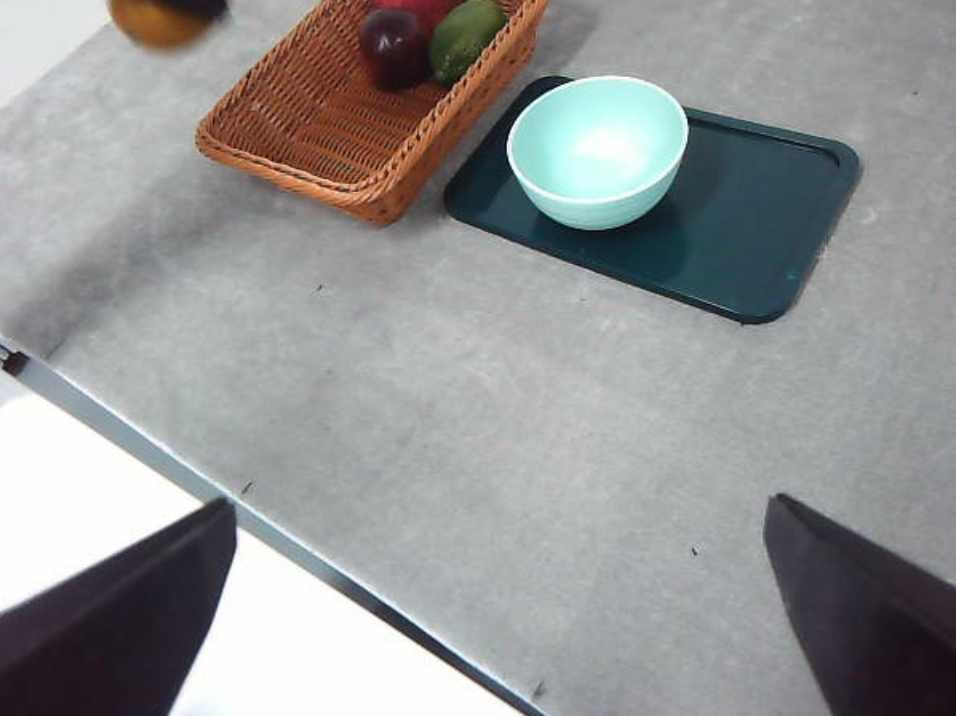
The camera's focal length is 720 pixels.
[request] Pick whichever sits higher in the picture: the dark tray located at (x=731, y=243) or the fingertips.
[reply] The dark tray located at (x=731, y=243)
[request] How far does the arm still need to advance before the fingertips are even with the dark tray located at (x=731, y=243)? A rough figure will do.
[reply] 15 inches
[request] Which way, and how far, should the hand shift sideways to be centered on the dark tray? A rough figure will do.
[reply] Right 6 inches
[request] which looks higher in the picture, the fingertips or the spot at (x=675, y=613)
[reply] The fingertips
